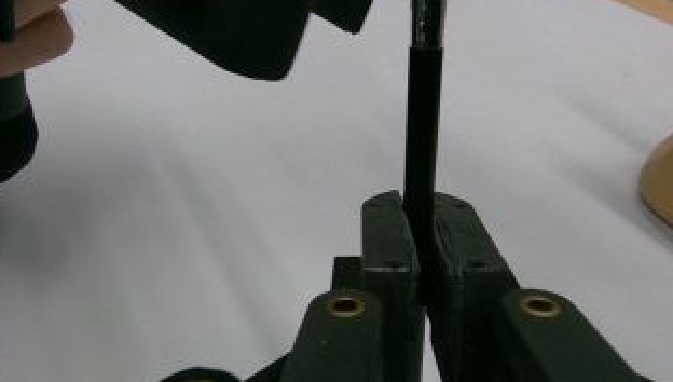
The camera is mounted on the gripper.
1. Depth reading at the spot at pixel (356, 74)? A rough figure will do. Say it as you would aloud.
Thirty-four centimetres
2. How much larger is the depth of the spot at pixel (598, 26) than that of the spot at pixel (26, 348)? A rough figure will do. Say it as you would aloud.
Seventeen centimetres
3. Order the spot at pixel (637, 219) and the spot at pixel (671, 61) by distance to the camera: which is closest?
The spot at pixel (637, 219)
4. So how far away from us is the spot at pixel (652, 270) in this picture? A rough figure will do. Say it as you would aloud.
Twenty-one centimetres
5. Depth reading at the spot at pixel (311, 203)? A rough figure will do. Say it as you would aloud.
Twenty-five centimetres
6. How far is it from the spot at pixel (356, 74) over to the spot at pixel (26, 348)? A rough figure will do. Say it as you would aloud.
Twenty-five centimetres
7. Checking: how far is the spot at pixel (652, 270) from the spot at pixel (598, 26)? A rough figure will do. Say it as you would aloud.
Twenty-five centimetres
